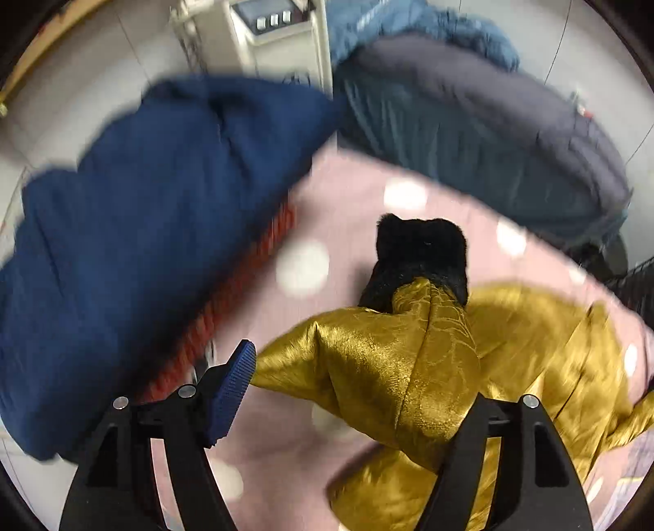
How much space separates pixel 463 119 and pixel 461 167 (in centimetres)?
22.6

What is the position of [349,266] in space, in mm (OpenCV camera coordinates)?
(30, -12, 357)

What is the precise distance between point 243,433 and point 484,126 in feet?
3.458

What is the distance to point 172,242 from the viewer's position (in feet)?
0.560

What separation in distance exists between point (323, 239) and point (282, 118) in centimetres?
20.2

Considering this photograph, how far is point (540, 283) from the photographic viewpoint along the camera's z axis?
0.334m

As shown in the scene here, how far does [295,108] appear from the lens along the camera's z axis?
19.9cm

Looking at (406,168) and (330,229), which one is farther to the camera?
(406,168)

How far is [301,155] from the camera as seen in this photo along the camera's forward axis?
215 mm

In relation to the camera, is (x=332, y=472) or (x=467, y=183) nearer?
(x=332, y=472)

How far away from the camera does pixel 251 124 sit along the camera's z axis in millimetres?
201

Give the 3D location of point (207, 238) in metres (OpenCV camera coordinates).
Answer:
(-0.097, -0.029, 0.186)

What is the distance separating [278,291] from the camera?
0.351 metres

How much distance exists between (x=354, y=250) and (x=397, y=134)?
38.45 inches

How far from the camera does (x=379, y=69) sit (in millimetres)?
797

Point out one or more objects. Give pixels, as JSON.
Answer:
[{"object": "gold garment", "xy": [408, 367]}, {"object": "blue garment", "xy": [143, 244]}]

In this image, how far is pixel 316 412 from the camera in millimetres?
292

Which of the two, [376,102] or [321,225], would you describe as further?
[376,102]
